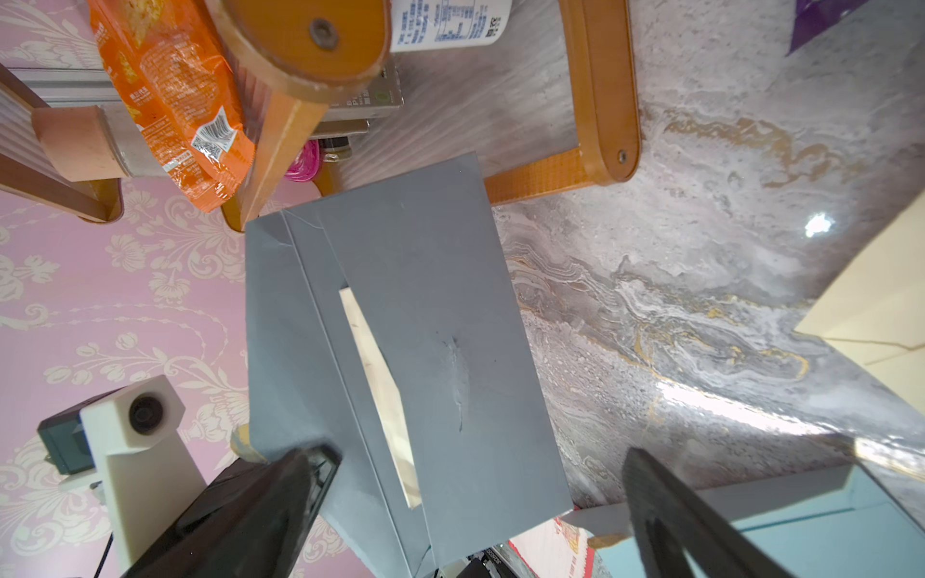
(1) Q: in the gripper frame, how should the end effector translate to align with the grey envelope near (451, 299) in cm?
Solution: left by 0.7cm and up by 0.4cm
(2) Project the fingertip-to-grey envelope vector onto the approach axis: how long is it in cm?
Solution: approximately 8.7cm
